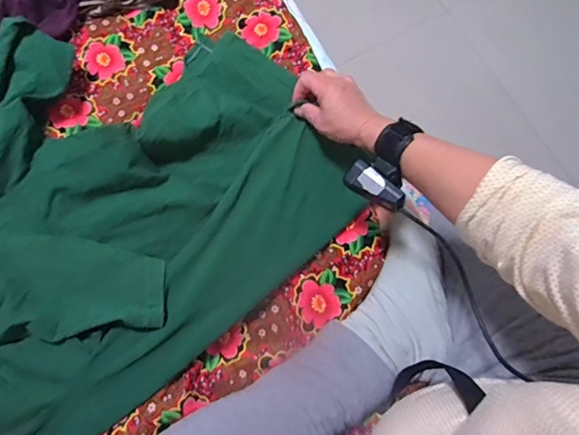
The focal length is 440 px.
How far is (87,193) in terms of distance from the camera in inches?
21.66

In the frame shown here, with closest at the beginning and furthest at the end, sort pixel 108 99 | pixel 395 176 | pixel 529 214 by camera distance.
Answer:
pixel 529 214 → pixel 395 176 → pixel 108 99

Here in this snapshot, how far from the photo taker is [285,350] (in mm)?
585

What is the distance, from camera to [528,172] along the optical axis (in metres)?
0.387

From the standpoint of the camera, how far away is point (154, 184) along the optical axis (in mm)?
578

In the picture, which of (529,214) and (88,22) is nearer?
(529,214)

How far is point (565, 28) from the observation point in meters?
1.200

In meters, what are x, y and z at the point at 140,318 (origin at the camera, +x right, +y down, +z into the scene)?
(-0.178, 0.119, 0.528)

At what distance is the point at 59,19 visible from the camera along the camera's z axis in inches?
23.58

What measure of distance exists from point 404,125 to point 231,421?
1.200 ft

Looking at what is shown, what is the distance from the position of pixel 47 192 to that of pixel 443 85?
135.3 cm

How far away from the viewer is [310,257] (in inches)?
23.35

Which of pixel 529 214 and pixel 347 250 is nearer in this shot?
pixel 529 214

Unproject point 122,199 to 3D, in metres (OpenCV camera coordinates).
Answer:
(-0.216, -0.024, 0.563)

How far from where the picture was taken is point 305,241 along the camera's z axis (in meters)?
0.600

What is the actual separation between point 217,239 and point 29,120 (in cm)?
27.3

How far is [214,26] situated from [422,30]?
0.992 meters

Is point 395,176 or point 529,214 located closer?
point 529,214

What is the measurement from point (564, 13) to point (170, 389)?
1.332m

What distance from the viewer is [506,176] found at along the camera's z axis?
39.3cm

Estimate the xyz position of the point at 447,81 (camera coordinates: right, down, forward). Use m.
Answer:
(0.531, -0.458, 1.483)

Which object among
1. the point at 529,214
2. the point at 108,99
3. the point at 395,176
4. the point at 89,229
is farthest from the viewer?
the point at 108,99

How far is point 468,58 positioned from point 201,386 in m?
1.208
